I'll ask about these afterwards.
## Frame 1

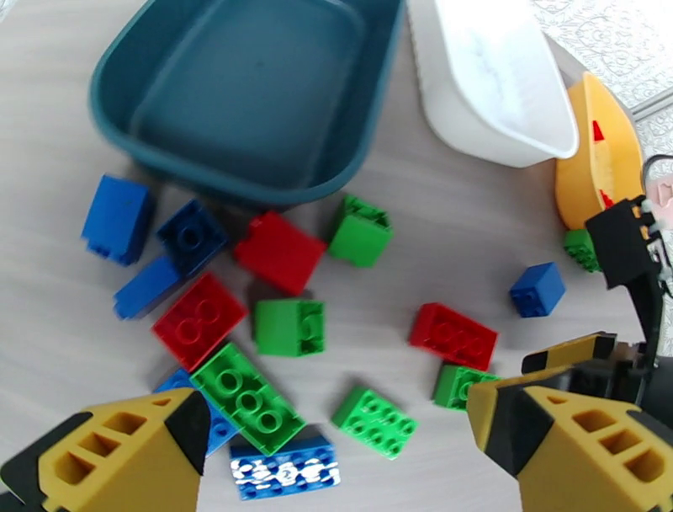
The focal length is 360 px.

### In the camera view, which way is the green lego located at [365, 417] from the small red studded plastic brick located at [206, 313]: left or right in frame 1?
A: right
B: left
A

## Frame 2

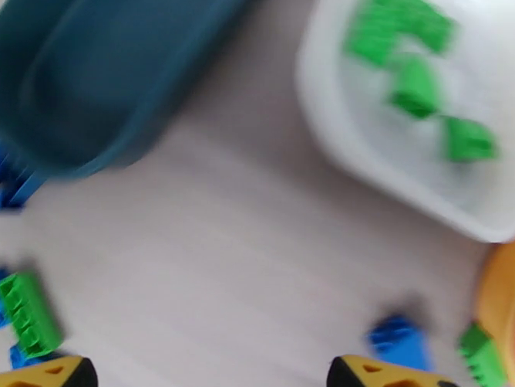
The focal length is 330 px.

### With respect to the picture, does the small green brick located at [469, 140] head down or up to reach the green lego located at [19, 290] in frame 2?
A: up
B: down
B

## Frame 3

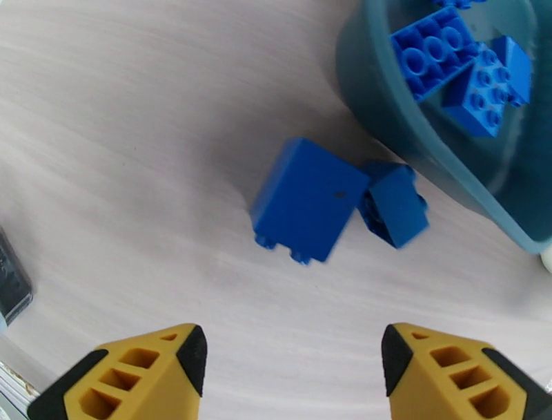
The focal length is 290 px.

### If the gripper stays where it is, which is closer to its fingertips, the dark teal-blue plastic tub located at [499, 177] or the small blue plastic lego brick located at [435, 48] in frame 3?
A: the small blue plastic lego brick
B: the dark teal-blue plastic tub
A

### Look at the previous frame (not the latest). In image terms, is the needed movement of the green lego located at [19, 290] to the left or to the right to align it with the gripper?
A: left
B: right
B

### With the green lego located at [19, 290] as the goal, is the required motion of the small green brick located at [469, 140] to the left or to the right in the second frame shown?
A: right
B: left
B

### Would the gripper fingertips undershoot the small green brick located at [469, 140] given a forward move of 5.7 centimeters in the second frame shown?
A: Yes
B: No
A

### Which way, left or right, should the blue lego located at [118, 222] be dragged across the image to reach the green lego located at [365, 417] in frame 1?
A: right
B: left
A

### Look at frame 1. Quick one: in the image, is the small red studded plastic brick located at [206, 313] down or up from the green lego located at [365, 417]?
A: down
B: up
B

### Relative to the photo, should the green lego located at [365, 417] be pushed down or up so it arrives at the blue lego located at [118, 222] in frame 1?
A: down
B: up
B

